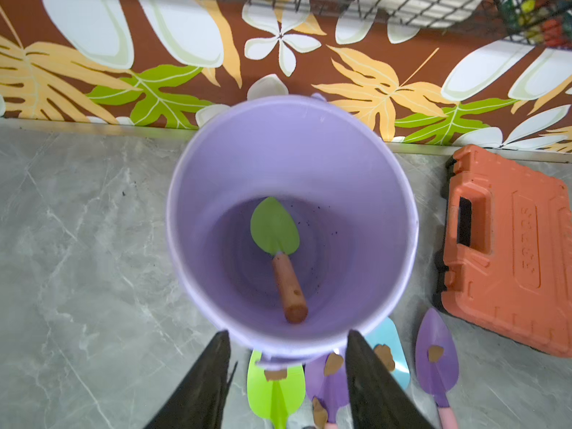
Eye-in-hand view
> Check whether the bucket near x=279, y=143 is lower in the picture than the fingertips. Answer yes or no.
No.
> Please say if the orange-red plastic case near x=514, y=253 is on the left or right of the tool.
Going by the photo, right.
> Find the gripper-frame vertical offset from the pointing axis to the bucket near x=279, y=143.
It's 1.1 inches up.
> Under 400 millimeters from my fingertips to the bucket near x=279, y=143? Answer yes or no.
Yes
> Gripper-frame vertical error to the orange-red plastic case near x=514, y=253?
It's 5.0 inches down in the gripper's frame.
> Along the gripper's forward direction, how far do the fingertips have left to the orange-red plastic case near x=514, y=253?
Looks like 8.9 inches.
